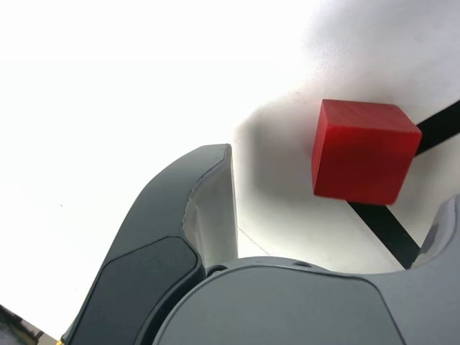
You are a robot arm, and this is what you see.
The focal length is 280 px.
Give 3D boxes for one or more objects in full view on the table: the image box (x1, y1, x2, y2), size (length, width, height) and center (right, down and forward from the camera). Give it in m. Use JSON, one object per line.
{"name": "red cube", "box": [311, 100, 422, 205], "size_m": [0.040, 0.037, 0.048], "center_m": [0.062, -0.015, 0.144]}

